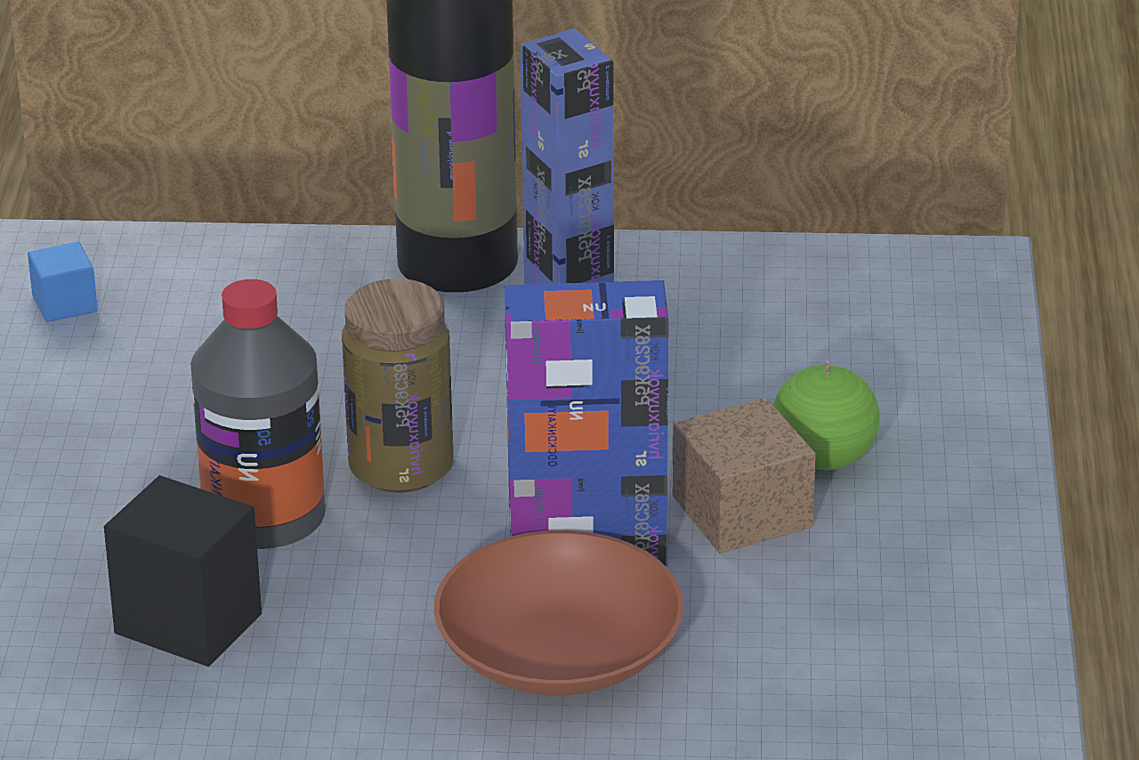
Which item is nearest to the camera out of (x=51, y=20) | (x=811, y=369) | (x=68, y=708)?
(x=68, y=708)

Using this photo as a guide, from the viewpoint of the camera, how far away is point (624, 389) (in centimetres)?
199.7

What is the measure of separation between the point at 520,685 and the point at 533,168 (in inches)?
15.48

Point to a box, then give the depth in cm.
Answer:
(567, 160), 217.9 cm

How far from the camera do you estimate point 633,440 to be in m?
2.016

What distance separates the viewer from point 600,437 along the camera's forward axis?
201.4 cm

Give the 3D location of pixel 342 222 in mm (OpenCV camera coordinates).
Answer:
(-169, -117, 2747)

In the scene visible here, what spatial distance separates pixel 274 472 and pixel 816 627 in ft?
1.024

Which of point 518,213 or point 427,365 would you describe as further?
point 518,213

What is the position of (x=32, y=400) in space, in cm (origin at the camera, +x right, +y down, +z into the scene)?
(-32.0, 1.2, 220.8)

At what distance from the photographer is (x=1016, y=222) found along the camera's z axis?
3638mm

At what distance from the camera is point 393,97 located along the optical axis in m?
2.249

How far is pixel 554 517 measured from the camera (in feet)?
6.702

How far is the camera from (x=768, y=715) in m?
1.958

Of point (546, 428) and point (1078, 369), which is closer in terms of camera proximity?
point (546, 428)

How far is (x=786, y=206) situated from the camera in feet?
8.928

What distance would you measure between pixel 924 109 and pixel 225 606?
2.846ft

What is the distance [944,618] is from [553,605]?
0.702 ft
